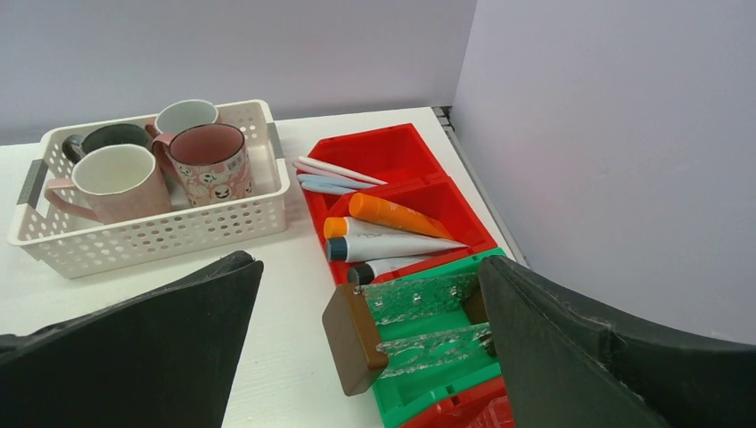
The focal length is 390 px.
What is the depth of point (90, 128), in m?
0.524
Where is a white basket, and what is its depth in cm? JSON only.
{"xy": [82, 247], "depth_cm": 41.8}
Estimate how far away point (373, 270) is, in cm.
41.3
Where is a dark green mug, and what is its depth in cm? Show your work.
Location: (121, 133)
Edges: (61, 150), (147, 133)
Apparent size = √((147 - 61)² + (150 - 133)²) = 88 px
Physical size ≈ 12.2 cm
Depth = focal length · physical size / apparent size = 390 · 12.2 / 88 = 54.1 cm
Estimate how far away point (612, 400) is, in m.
0.068
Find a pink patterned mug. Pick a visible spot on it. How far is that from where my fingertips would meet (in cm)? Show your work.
Where the fingertips would meet: pixel (368, 259), depth ≈ 14.9 cm
Pink patterned mug: pixel (203, 158), depth ≈ 43.8 cm
Ahead = object depth - fingertip depth = 43.8 - 14.9 = 28.9 cm
Right of the fingertips ≈ -19.3 cm
Down from the fingertips ≈ -8.0 cm
Straight-line distance = √(ahead² + right² + down²) = √(28.9² + (-19.3)² + (-8.0)²) = 35.7 cm
